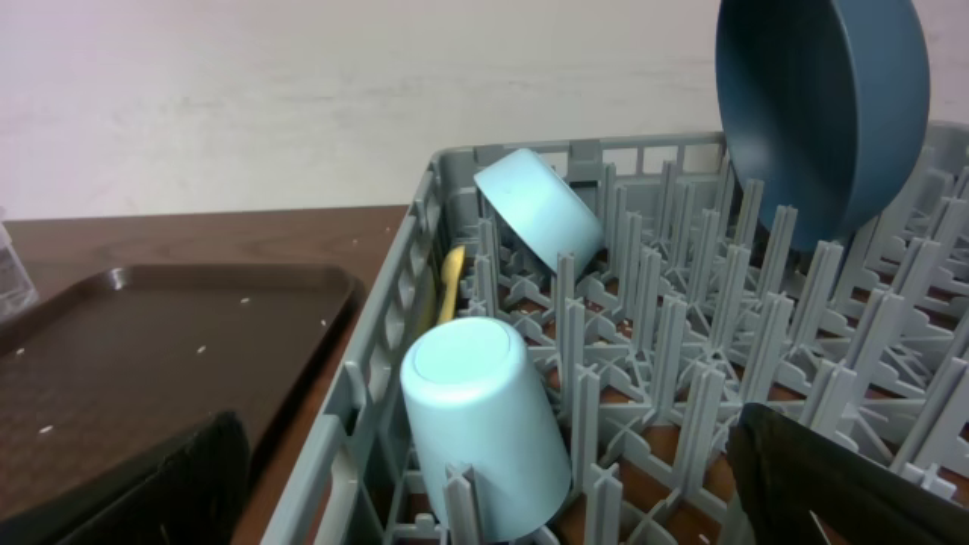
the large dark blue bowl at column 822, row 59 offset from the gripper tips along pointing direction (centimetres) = 29.1
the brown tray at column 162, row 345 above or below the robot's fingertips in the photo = above
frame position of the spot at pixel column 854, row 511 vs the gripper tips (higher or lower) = lower
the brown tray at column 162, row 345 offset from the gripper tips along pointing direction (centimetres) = 27.1
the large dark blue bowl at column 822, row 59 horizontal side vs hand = right
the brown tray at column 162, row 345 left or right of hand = left
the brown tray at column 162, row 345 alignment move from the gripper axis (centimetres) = left: 26.7, then down: 15.6
